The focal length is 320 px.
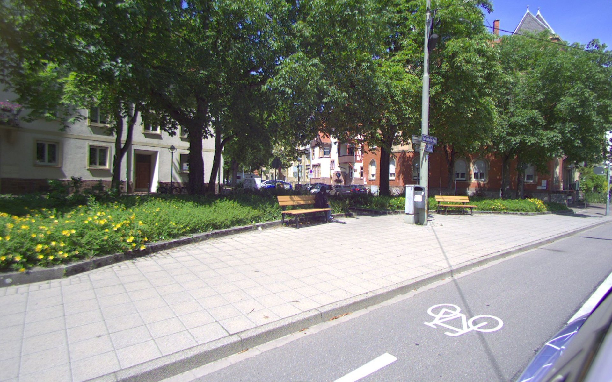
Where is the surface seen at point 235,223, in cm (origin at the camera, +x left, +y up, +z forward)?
(165, -87, 785)

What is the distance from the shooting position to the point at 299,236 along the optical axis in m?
7.36

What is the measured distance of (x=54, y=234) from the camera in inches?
172

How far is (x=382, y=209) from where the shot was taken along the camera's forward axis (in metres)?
13.7

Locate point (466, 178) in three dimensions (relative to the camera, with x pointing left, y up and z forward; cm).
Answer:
(-1861, 101, 3570)

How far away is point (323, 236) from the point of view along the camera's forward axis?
24.6 ft

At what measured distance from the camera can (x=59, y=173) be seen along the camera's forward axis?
21.3 m

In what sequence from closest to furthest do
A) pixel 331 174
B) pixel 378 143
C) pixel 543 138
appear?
pixel 378 143 < pixel 543 138 < pixel 331 174

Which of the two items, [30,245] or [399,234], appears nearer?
[30,245]

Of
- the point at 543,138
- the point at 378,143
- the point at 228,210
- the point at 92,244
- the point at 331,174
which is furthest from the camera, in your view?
the point at 331,174

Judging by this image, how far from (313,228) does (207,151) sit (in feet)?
74.7

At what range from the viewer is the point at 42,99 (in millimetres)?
15827

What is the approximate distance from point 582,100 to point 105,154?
3026 cm

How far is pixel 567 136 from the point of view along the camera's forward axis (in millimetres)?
17741

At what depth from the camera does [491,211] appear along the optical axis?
1606cm

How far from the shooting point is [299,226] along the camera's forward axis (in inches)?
342

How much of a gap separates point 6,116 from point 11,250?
21141mm

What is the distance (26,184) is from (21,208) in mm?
17735

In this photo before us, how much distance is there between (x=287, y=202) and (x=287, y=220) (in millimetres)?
589

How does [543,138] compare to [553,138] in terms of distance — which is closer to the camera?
[543,138]

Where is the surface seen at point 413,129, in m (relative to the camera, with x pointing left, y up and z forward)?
(-5.64, 2.83, 15.95)

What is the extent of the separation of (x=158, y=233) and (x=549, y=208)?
21.9 m

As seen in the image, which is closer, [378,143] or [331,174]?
[378,143]
